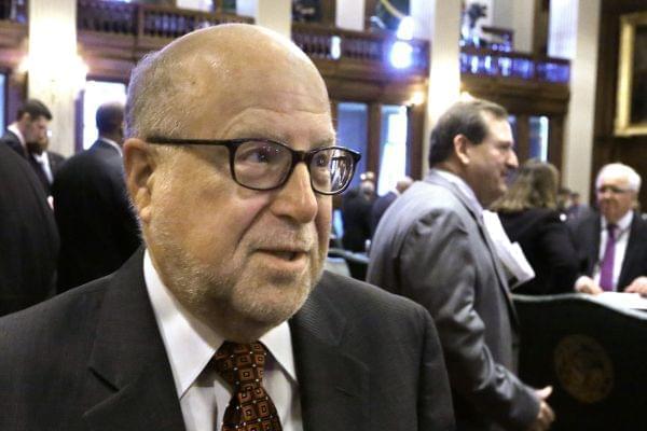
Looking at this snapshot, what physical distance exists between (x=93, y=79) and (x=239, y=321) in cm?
1278

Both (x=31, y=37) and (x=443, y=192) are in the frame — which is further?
(x=31, y=37)

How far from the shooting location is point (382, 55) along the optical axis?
1593cm

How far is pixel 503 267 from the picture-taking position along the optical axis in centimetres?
311

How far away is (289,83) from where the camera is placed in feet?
4.07

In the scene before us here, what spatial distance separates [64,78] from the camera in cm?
1252

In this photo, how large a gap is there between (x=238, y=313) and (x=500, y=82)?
16.8 m

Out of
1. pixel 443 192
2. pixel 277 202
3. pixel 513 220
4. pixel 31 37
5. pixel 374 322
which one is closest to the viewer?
pixel 277 202

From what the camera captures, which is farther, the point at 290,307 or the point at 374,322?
the point at 374,322

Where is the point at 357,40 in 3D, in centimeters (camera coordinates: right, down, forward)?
(67, -344, 1570)

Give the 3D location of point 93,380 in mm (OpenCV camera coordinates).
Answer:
(-360, 259, 1252)

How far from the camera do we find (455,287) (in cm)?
262

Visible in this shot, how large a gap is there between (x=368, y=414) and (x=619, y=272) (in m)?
4.05

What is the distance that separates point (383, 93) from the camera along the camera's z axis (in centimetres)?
1591

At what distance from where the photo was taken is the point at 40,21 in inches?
492

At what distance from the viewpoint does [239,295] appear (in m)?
1.22

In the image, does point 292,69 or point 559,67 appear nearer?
point 292,69

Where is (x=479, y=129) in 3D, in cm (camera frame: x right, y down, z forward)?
(57, -31, 292)

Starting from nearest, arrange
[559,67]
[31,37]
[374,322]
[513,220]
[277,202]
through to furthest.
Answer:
[277,202], [374,322], [513,220], [31,37], [559,67]

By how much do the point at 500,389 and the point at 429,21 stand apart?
14.7 m

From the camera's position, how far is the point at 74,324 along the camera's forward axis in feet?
4.32

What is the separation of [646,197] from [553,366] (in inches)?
619

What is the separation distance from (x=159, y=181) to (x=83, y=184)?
9.80 feet
